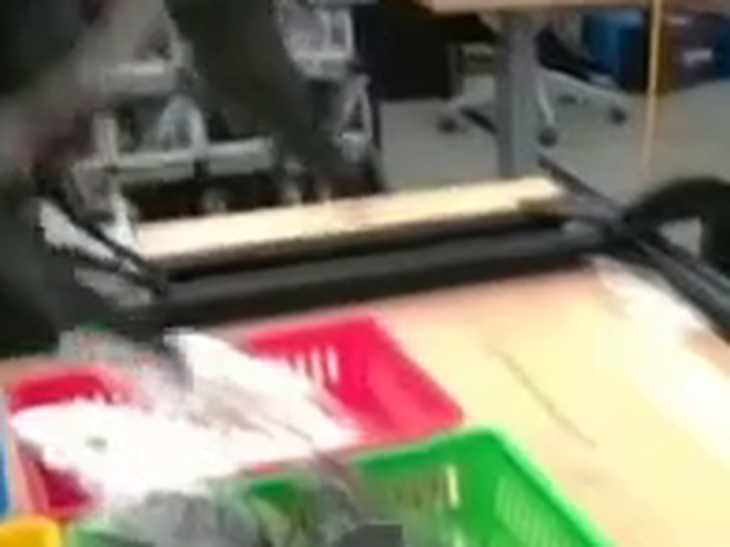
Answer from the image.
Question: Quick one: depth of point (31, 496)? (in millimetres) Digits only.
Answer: 429

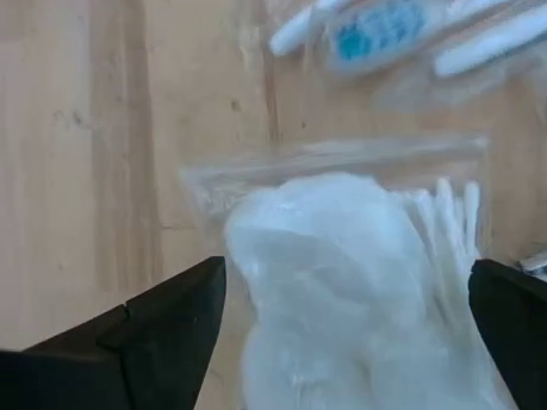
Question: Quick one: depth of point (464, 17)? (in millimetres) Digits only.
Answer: 113

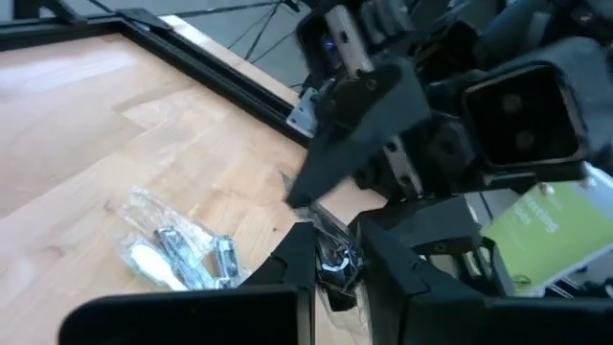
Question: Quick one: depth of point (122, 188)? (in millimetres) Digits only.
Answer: 272

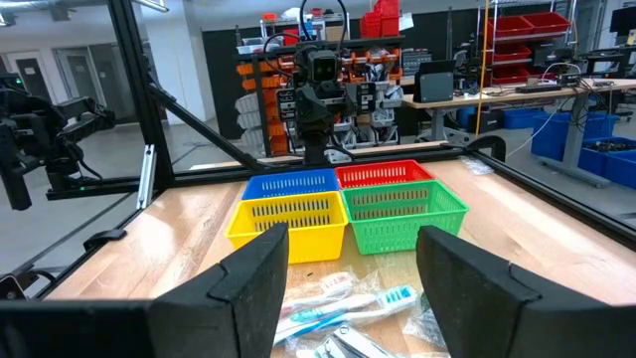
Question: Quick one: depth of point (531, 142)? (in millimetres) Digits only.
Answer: 3040

